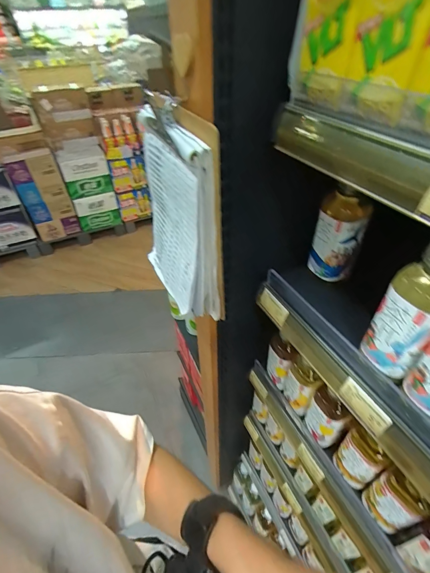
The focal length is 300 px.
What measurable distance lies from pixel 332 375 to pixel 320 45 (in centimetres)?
40.8

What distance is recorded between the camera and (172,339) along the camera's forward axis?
2.31 meters

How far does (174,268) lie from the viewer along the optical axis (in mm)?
513

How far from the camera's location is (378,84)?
0.860ft

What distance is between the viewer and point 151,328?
238.4 cm

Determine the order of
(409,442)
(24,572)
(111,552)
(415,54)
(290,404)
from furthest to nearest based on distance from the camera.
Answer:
(290,404) > (409,442) > (111,552) > (415,54) > (24,572)

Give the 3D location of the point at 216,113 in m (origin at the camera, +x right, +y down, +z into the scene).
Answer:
(0.002, -0.212, 0.367)

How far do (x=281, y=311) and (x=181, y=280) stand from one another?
0.17 m

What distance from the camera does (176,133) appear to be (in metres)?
0.36

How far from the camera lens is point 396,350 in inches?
13.41

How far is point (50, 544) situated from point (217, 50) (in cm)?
46.7

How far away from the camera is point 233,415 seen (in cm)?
140.7

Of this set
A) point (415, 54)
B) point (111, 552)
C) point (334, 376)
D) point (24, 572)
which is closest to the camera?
point (24, 572)

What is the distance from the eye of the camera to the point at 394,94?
9.98 inches

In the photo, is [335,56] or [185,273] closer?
[335,56]

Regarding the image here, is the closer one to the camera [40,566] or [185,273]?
[40,566]

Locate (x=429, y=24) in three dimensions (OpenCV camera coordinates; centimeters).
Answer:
(15.7, -19.2, 22.0)

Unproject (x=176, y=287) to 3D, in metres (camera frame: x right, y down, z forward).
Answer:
(-0.065, 0.002, 0.508)

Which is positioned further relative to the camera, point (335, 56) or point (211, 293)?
point (211, 293)

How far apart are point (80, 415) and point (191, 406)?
1288mm

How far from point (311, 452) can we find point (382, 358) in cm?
31.5

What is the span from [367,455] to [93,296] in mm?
2377

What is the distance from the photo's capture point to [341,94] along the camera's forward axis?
0.29m
